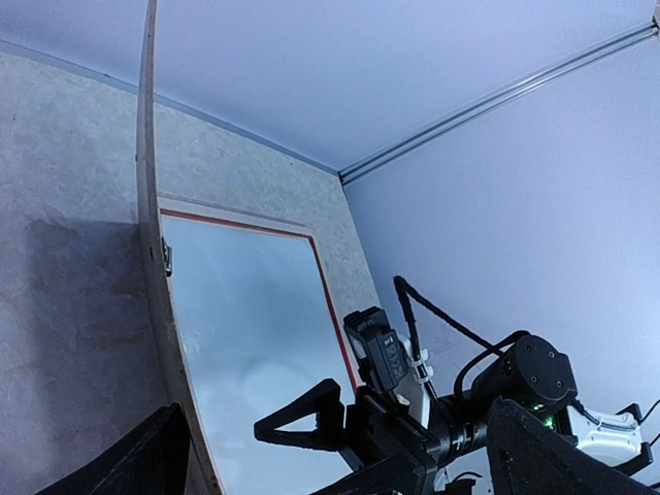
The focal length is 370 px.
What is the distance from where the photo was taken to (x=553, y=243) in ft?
2.269

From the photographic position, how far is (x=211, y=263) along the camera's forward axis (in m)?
0.442

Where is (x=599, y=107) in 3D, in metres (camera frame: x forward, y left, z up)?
(0.635, -0.618, 0.323)

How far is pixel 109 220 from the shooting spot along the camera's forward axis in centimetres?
33.6

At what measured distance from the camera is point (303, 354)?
52.0cm

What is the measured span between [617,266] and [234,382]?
76.3cm

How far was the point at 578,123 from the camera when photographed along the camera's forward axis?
666 mm

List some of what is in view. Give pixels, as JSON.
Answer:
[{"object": "small metal fitting", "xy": [166, 256]}]

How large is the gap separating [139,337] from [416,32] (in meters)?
0.584

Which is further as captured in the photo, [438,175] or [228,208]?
[438,175]

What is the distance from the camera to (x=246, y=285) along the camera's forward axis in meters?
0.480

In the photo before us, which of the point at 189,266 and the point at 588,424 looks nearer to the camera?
the point at 588,424

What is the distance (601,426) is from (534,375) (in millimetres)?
195

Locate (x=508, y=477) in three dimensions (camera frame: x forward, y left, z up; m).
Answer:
(0.077, -0.048, -0.062)

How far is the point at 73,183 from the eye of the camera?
1.012 feet

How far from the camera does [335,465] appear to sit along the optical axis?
1.537 feet

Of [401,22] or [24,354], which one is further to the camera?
[401,22]

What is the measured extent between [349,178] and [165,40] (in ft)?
2.024
